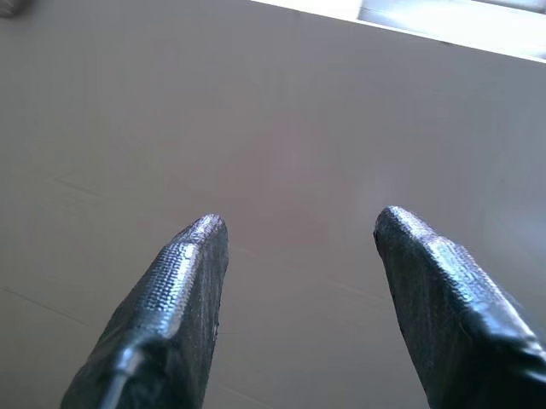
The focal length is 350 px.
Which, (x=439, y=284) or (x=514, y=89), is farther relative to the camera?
(x=514, y=89)

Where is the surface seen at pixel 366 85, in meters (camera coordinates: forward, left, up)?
(0.266, -0.071, 0.088)

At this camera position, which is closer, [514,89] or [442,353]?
[442,353]

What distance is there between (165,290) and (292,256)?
0.283m

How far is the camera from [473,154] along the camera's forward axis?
0.863ft

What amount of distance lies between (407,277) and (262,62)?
0.803 feet

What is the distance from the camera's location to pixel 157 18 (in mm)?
294

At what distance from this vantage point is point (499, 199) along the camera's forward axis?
271 millimetres

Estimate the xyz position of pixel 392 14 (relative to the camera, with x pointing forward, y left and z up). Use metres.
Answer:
(0.311, -0.107, 0.167)

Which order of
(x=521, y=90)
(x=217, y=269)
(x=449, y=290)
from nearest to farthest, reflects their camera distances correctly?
1. (x=449, y=290)
2. (x=217, y=269)
3. (x=521, y=90)

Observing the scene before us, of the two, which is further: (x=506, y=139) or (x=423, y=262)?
(x=506, y=139)

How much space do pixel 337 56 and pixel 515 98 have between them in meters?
0.129

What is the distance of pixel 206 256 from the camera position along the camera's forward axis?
0.255 ft

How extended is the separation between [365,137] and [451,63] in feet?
0.258

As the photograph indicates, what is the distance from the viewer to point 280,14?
10.44 inches

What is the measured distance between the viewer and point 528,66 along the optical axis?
0.766ft

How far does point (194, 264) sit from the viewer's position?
7.1 centimetres

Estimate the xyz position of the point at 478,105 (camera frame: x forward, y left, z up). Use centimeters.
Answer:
(25.0, -14.8, 6.9)

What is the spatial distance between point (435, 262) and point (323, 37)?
237mm

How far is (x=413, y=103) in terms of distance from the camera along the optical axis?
0.857 ft

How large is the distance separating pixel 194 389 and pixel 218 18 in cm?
28.3

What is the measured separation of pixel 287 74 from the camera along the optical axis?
28.1 centimetres

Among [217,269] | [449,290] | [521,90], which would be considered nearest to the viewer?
[449,290]
